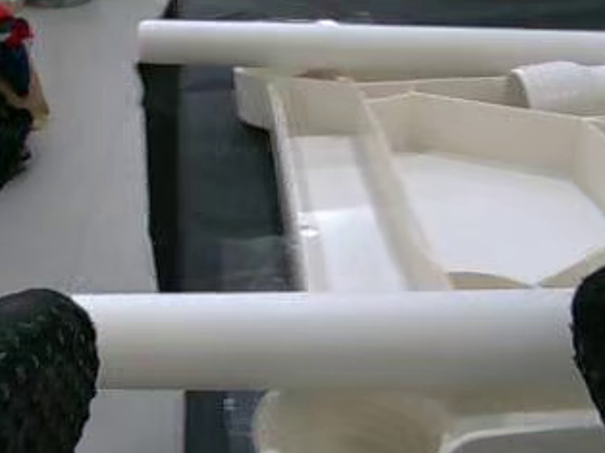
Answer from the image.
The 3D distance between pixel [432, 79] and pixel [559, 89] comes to seven centimetres.
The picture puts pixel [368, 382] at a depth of twenty centimetres.
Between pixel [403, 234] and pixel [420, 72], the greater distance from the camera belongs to pixel [420, 72].
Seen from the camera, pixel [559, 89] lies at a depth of forty centimetres.
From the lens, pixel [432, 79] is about forty-three centimetres away.
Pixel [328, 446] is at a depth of twenty-two centimetres.
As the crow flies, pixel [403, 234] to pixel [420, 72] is fourteen centimetres.
